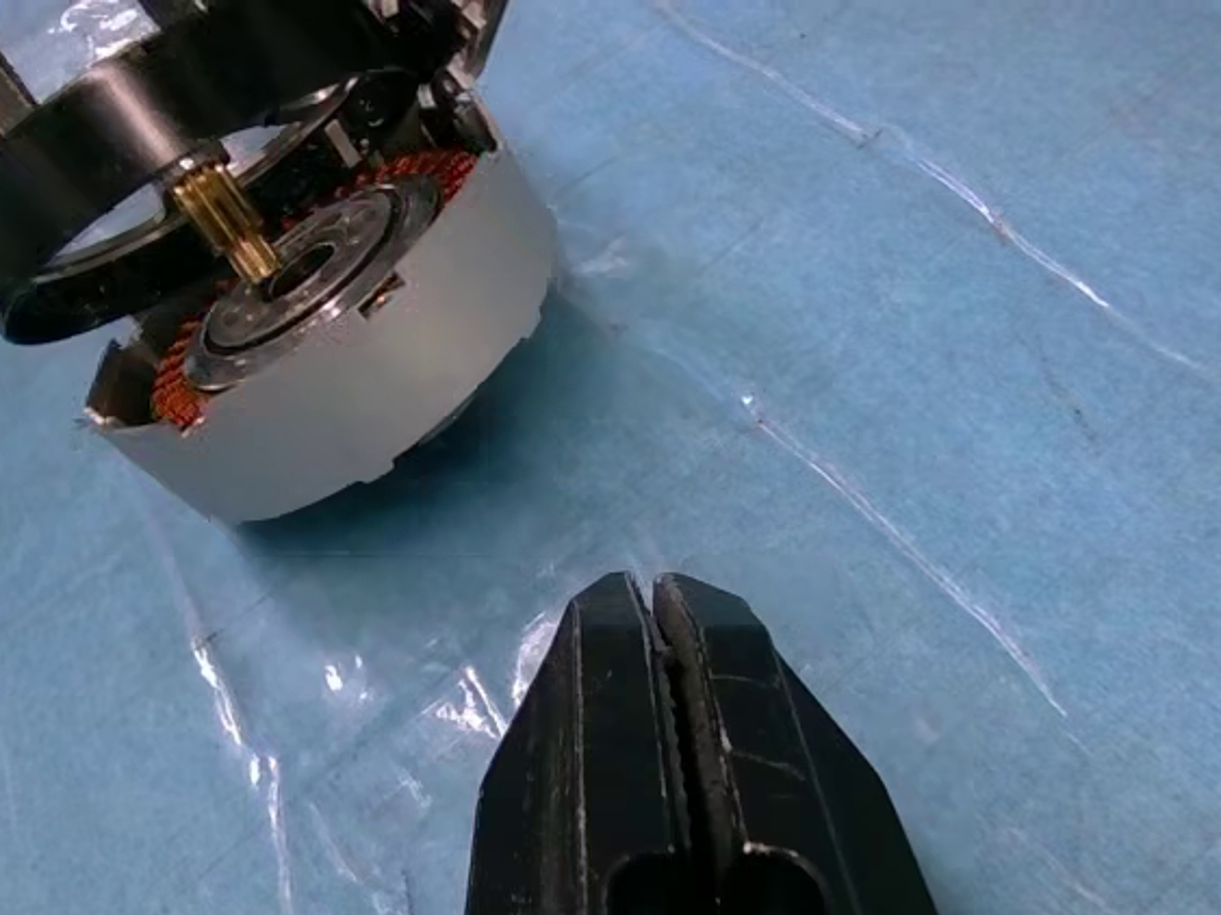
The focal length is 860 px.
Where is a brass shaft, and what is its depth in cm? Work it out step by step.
Location: (207, 194)
Endpoints: (191, 172), (266, 276)
Span in the image = √((266 − 191)² + (276 − 172)²) = 128 px
Real span ≈ 2.0 cm
Distance = focal length × real span / span in the image = 860 × 2.0 / 128 = 13.4 cm
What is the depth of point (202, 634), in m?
0.170
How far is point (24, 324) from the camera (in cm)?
13.5
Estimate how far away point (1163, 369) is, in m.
0.140
